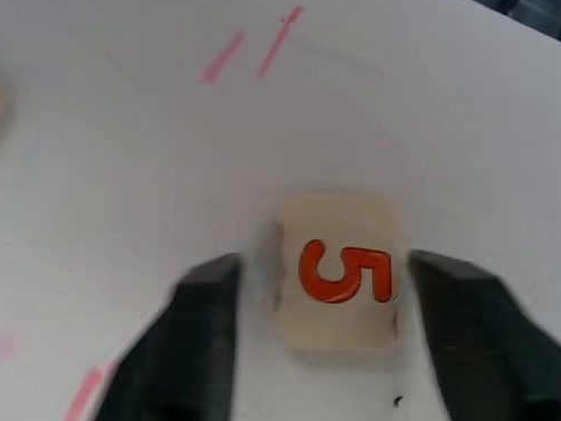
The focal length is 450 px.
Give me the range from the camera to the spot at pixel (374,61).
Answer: 11.8 cm
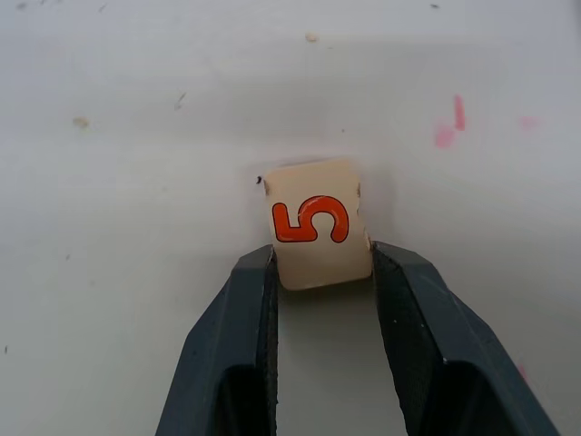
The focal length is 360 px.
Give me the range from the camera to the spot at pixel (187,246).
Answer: 11.2 cm
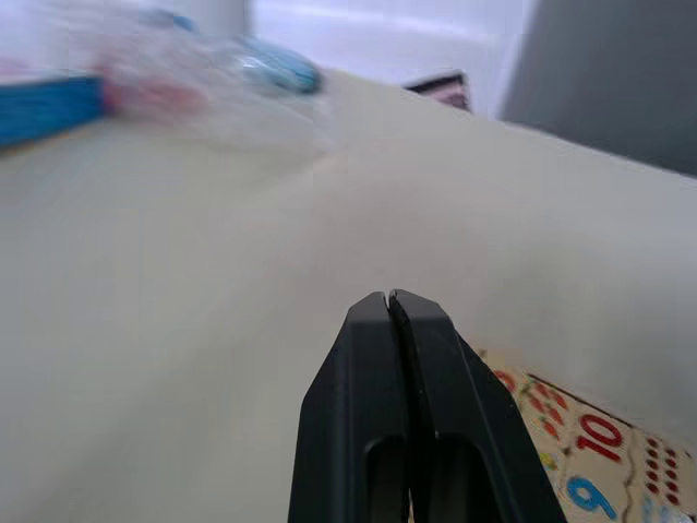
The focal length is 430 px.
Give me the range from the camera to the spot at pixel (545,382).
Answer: 24.4 cm
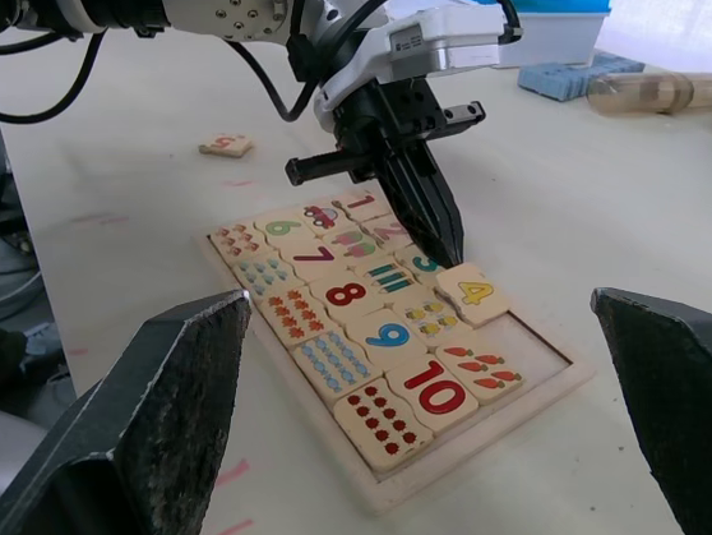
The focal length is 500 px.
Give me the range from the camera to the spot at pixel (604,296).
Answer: 9.3 cm
